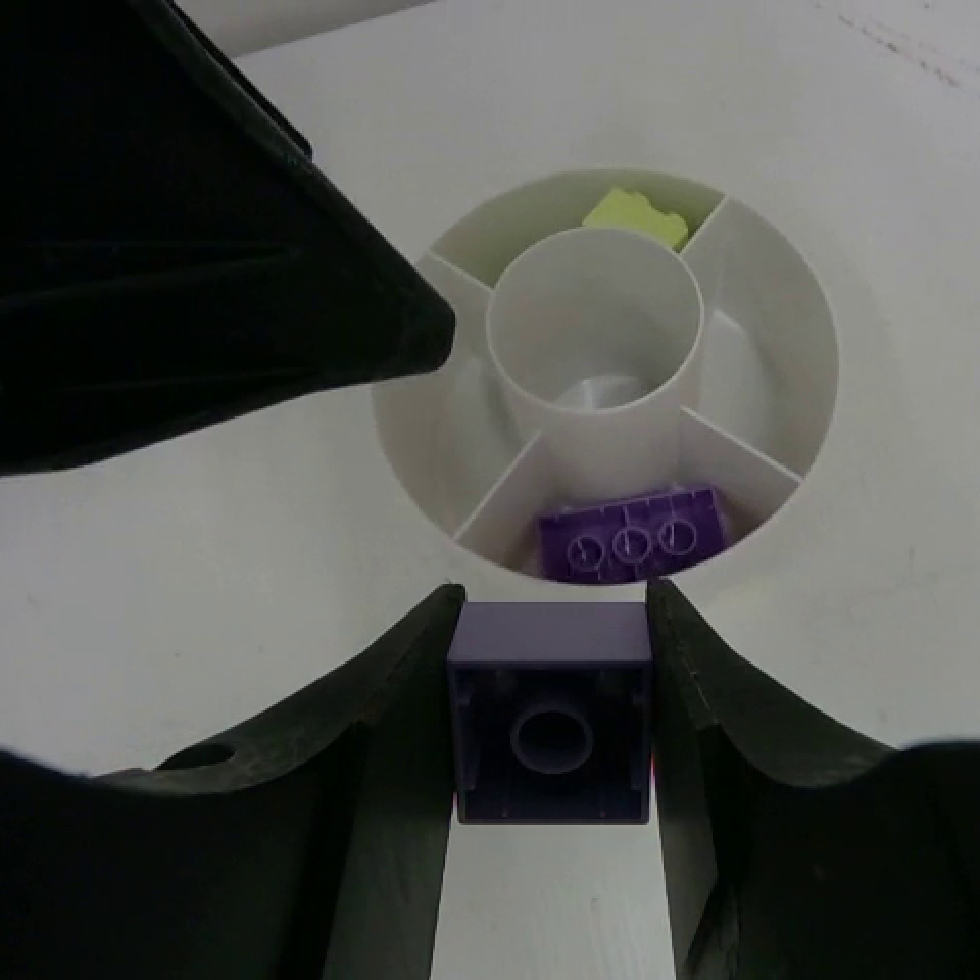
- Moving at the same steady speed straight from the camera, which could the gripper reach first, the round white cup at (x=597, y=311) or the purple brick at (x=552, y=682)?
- the purple brick
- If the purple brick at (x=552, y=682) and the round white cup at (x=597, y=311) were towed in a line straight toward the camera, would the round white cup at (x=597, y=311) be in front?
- no
